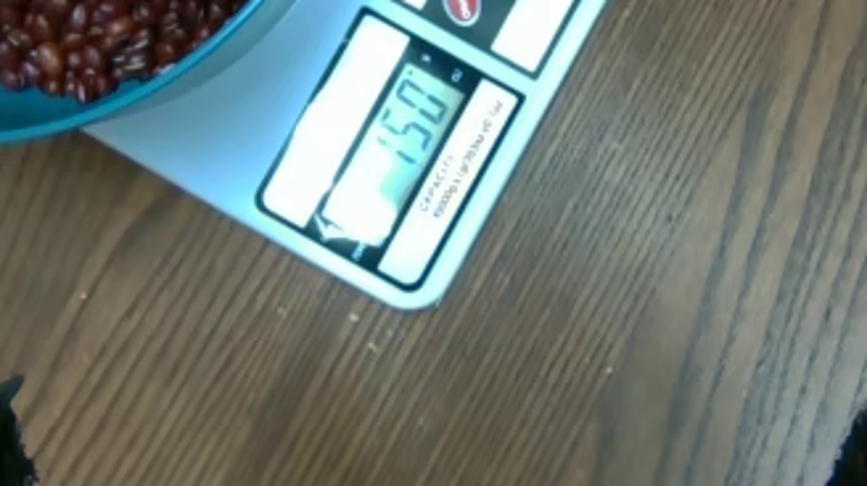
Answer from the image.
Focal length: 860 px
<question>length the display at (405, 130) please
Give it in cm. Digits only.</question>
<answer>5.4</answer>
<question>In this picture, how far from the camera is the white scale in cm? Digits only.</question>
<answer>25.4</answer>
<question>How far apart, point to point, are the display at (405, 130) and the white scale at (347, 138) in cm? Digits only.</question>
<answer>1.7</answer>
